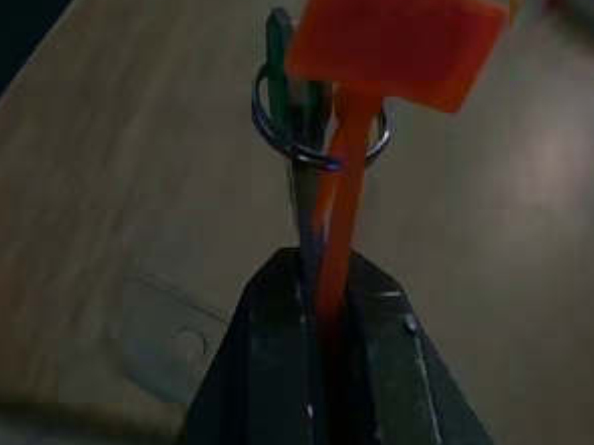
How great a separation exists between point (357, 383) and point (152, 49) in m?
0.279

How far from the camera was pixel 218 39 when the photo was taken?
1.157 feet

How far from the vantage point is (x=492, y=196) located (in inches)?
11.87

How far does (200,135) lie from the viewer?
29.3 cm

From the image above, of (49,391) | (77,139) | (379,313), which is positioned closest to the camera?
(379,313)

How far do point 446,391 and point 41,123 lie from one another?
0.235 meters

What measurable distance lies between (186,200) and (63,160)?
0.045m

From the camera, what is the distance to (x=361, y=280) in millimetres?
91

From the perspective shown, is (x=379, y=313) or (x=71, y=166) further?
(x=71, y=166)

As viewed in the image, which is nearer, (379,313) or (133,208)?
(379,313)

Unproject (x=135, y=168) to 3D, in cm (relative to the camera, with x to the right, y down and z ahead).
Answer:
(-5.6, -1.9, 27.2)

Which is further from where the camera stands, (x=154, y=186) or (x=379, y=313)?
(x=154, y=186)

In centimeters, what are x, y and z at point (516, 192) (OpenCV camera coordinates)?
(8.2, -1.1, 30.7)

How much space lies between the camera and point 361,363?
3.20 inches

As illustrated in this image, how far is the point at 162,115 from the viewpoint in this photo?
0.299 meters

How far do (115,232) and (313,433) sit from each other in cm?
18.3

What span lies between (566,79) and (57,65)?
0.781ft

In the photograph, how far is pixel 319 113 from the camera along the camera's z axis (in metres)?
0.107

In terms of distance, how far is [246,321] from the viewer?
0.085m

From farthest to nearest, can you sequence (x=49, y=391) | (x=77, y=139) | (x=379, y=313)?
(x=77, y=139)
(x=49, y=391)
(x=379, y=313)

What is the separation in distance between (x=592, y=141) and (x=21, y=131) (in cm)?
23.6

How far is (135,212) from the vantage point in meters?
0.255

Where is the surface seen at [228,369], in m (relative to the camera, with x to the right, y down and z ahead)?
(-0.007, 0.015, 0.080)
